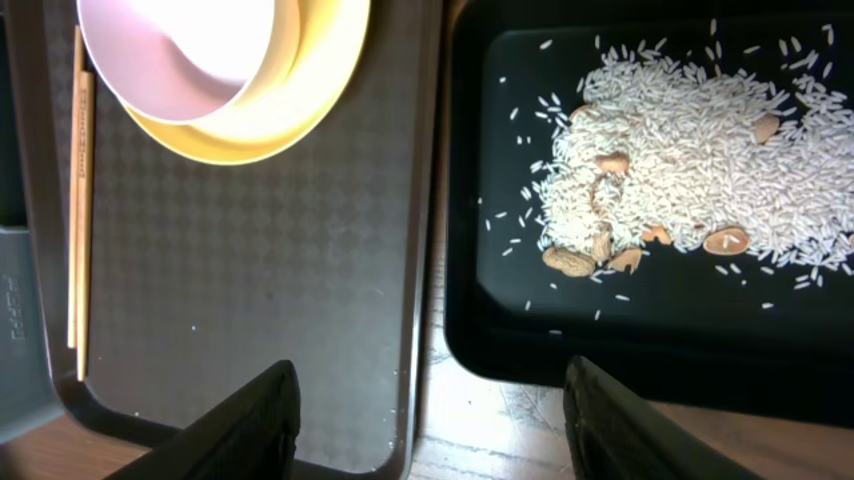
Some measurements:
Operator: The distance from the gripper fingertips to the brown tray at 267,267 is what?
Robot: Around 8.6 inches, I'd say.
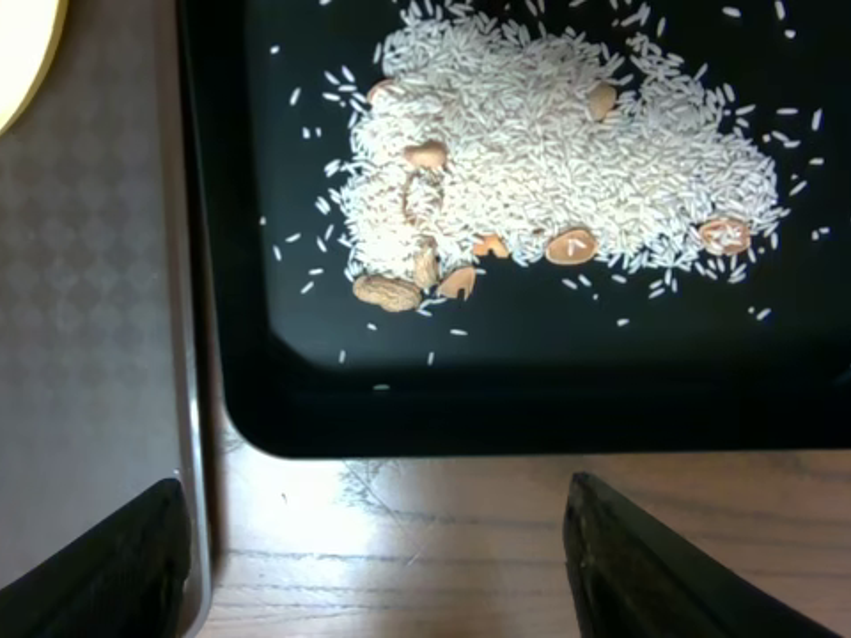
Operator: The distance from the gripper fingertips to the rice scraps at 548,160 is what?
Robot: Around 6.7 inches, I'd say.
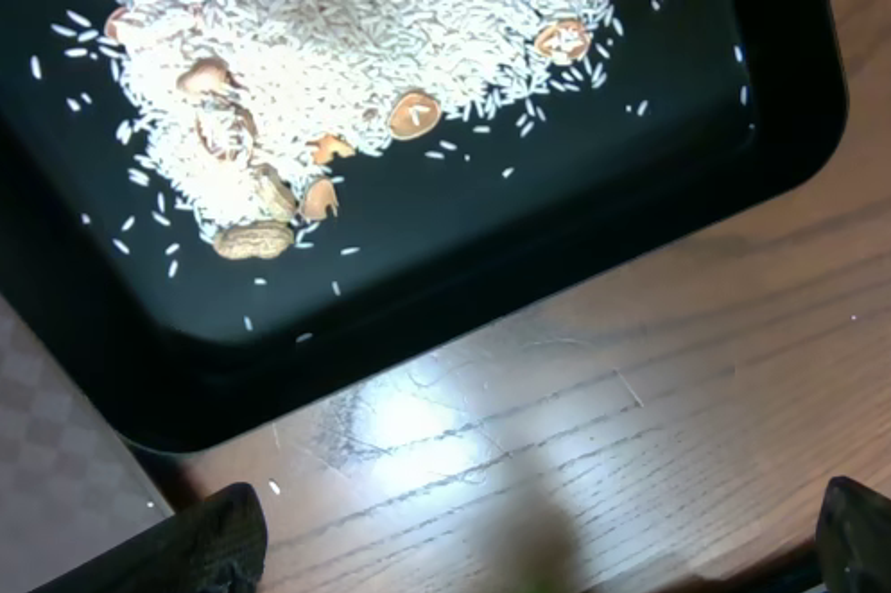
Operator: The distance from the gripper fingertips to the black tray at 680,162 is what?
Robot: Around 7.0 inches, I'd say.
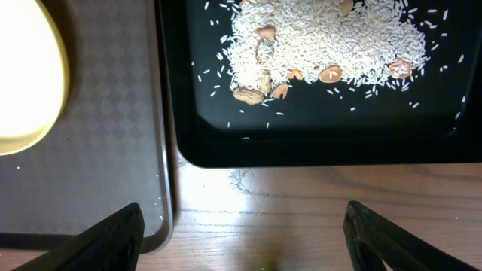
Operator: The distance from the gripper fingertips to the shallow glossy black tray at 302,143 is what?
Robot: Around 6.2 inches, I'd say.
